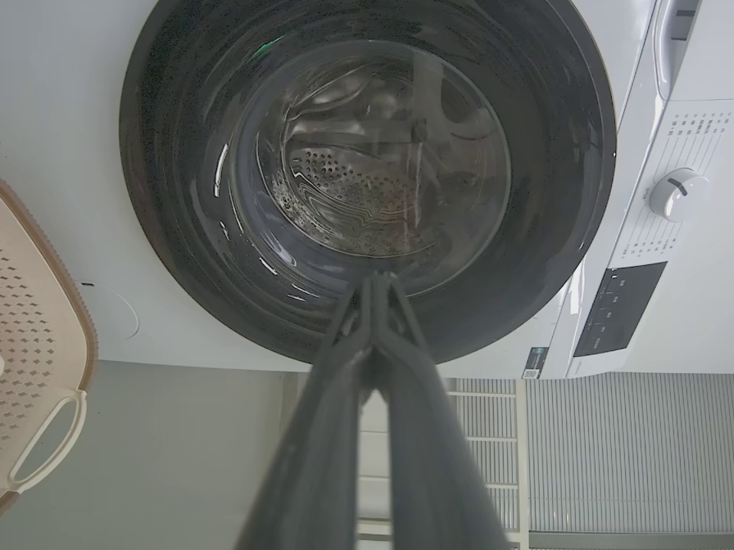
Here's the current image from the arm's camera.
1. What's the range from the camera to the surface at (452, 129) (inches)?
16.7
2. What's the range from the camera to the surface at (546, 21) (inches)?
12.2
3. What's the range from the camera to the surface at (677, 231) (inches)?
18.1
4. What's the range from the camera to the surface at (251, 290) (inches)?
19.7
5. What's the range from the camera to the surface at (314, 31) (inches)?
13.9
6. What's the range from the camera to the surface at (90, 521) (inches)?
27.4
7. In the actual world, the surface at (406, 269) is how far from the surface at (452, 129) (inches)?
7.4
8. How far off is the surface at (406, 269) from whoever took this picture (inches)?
20.9
